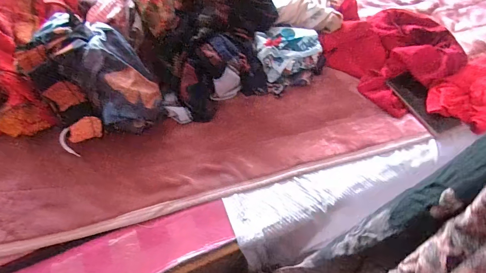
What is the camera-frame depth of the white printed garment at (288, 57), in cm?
69.7
